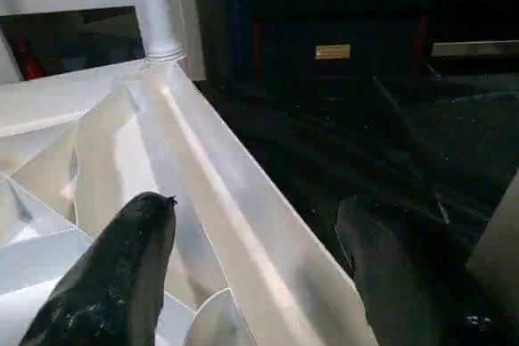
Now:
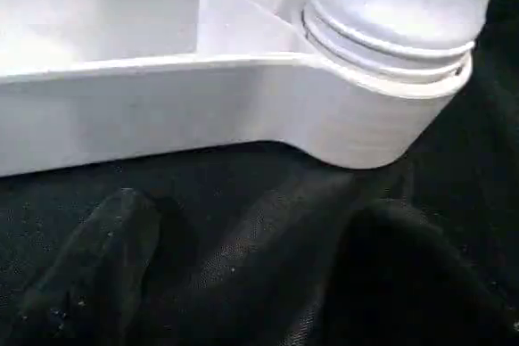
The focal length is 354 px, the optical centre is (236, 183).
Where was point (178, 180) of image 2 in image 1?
out of view
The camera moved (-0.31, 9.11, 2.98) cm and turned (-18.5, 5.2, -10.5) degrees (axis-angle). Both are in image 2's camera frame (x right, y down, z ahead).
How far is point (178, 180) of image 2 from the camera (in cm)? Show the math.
Match in image 1: out of view, so can't triangulate
Depth ≈ 13.8 cm
